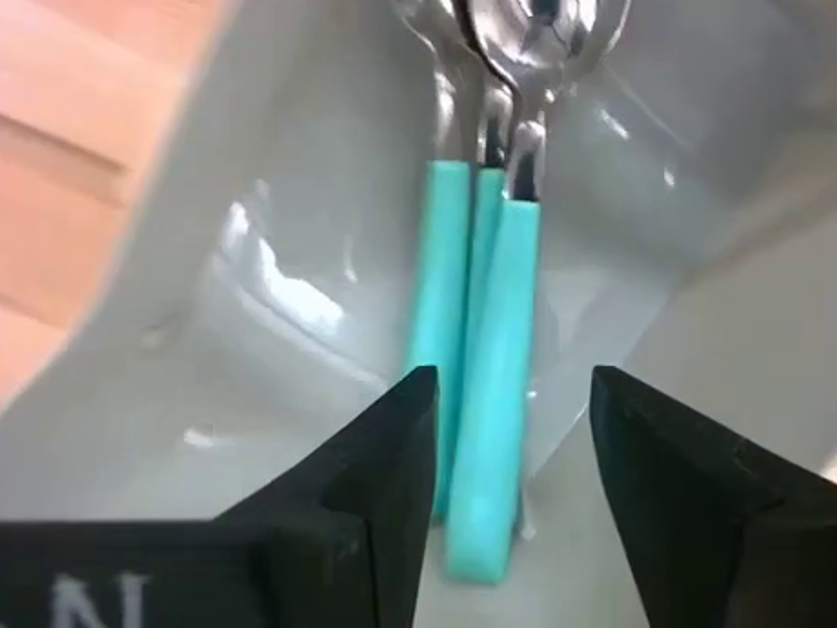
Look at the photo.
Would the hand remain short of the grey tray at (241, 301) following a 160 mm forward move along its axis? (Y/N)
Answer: N.
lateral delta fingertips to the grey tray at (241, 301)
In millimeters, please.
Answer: My estimate is 81 mm to the left.
